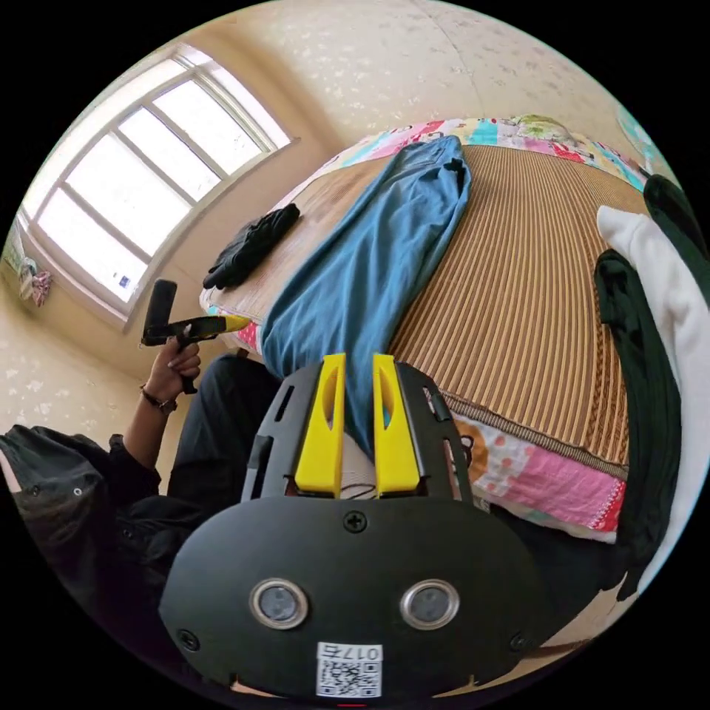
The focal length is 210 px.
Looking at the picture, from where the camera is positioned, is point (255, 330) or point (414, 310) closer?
point (414, 310)

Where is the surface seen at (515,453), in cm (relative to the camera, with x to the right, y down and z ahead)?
(12.9, 7.2, 12.7)

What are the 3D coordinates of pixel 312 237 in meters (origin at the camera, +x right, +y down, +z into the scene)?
(-0.099, -0.293, 0.424)

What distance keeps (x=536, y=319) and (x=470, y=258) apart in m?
0.111

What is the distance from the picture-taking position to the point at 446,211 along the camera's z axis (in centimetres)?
25.2

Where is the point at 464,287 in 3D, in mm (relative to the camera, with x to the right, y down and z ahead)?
(123, -84, 203)

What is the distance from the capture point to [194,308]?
1.011 m

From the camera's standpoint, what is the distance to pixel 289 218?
0.523m

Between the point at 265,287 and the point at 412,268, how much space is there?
1.079 feet

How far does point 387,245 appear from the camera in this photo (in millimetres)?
267

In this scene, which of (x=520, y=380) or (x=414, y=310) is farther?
(x=414, y=310)

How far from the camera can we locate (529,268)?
6.88 inches

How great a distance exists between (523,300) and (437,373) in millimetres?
125

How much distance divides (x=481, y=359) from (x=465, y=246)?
0.164 metres

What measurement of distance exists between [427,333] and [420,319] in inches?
0.81

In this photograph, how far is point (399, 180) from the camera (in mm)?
349

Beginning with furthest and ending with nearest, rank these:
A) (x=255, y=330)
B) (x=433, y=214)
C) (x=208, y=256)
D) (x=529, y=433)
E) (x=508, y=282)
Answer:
(x=208, y=256)
(x=255, y=330)
(x=433, y=214)
(x=508, y=282)
(x=529, y=433)

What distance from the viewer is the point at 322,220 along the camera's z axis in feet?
1.464

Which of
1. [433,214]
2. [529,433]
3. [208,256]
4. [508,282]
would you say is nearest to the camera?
[529,433]

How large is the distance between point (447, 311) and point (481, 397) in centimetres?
9.5

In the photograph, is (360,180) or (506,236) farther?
(360,180)

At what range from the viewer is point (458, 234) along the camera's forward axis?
0.238 m

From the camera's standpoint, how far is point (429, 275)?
8.82 inches
